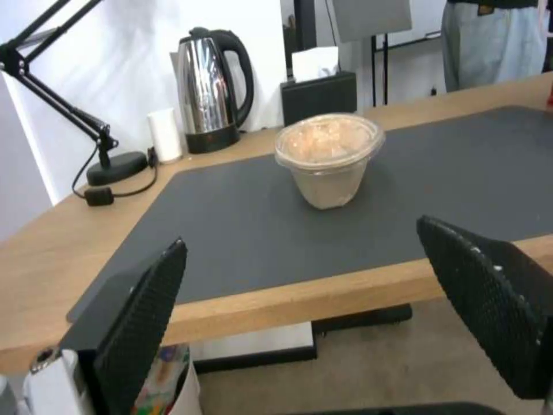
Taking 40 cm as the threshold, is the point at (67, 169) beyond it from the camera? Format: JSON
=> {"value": true}
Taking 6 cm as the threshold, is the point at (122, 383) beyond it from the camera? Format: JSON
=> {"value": true}
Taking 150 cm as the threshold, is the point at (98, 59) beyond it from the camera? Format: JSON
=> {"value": false}
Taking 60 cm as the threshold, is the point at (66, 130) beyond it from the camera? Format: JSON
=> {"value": true}
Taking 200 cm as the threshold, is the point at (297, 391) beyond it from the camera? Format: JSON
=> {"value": false}
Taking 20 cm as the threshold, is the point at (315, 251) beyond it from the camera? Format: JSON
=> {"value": true}
